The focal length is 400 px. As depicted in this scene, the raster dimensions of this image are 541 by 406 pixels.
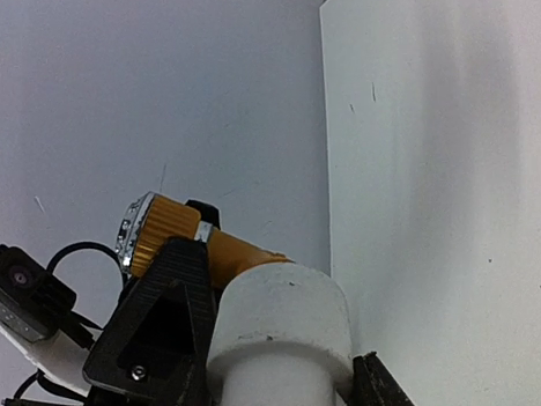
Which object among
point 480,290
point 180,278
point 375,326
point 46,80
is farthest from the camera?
point 46,80

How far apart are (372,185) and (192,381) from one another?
1.445ft

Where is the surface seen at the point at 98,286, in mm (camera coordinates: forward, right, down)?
(567, -263, 131)

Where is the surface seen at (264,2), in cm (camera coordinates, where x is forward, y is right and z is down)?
(61.0, -1.2, -33.5)

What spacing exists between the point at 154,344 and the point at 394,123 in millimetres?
362

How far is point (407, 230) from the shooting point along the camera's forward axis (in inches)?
16.64

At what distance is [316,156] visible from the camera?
0.64 m

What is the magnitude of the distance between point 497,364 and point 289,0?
61.3cm

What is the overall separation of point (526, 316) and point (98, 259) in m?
0.55

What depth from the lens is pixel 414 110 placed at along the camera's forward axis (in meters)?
0.40

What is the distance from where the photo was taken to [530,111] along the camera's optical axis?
0.814 feet

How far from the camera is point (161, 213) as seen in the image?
162 mm

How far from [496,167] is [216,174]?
41.3cm

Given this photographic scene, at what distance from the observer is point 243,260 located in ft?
0.57

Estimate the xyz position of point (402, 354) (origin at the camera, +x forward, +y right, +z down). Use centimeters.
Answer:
(43.3, 15.5, 18.1)

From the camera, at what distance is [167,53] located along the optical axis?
578 mm

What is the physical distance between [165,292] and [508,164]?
0.875 feet

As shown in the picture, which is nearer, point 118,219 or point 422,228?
point 422,228

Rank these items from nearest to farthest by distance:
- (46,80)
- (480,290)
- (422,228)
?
(480,290), (422,228), (46,80)

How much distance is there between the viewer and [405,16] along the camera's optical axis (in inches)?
15.32

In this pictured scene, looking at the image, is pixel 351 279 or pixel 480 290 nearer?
pixel 480 290

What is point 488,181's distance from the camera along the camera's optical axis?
29.9cm

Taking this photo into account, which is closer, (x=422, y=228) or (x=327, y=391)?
(x=327, y=391)
